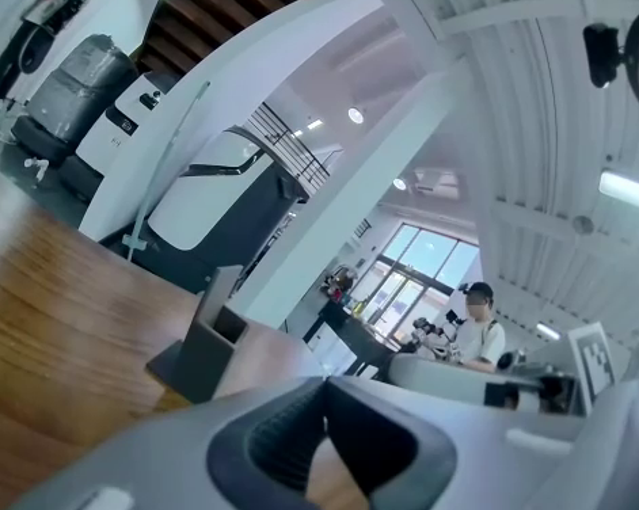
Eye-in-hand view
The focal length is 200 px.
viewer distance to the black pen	not in this picture
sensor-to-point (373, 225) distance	24.0ft
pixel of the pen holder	(202, 343)
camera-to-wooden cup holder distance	not found
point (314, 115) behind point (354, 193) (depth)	16.3ft
